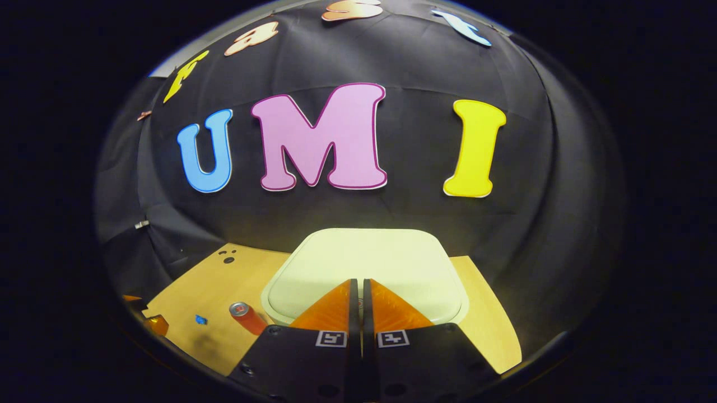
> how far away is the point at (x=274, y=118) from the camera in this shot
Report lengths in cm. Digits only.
37.5
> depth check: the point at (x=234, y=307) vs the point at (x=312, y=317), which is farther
point at (x=234, y=307)
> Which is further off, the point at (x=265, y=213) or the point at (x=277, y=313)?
point at (x=265, y=213)
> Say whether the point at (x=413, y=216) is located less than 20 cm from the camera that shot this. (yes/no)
no
